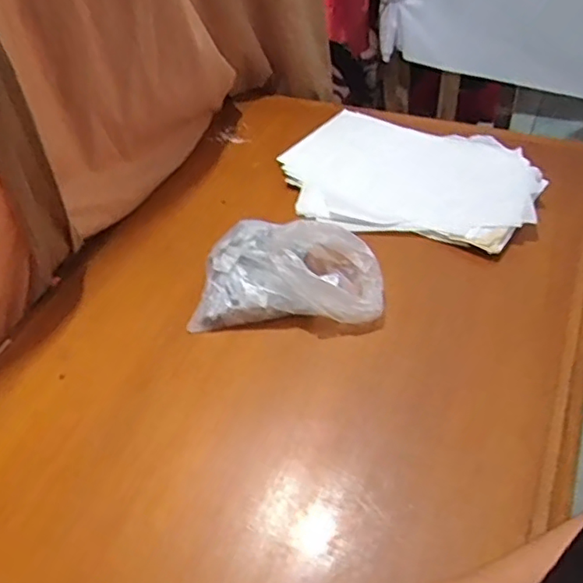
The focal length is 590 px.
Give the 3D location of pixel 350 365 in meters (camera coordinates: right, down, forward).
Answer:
(0.080, 0.100, 0.803)

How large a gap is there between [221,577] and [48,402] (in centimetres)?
34.1

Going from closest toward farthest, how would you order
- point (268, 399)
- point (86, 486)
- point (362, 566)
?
point (362, 566) < point (86, 486) < point (268, 399)

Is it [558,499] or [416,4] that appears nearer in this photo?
[558,499]

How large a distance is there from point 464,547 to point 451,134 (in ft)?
2.494

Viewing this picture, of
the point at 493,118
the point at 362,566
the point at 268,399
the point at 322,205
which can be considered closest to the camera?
the point at 362,566

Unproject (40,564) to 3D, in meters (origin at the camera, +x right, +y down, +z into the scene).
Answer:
(-0.277, 0.301, 0.650)

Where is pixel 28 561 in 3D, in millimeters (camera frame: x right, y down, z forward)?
(-292, 300, 654)

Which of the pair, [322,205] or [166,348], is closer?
[166,348]

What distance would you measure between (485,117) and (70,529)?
2.134 meters

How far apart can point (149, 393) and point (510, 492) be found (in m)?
0.464

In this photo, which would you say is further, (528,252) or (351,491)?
(528,252)

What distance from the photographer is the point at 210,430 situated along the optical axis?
74.7cm

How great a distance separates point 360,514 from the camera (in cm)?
66.0

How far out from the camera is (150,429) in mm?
748

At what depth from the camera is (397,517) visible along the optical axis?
2.155 ft

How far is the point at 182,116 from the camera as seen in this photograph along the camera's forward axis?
105.7 cm

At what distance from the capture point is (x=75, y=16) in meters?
0.804

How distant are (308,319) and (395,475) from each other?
253 millimetres

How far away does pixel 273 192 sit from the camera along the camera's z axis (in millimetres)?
1063

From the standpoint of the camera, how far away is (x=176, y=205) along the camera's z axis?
1.092 m

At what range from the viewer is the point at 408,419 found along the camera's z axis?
0.748m

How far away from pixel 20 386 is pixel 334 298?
17.70 inches
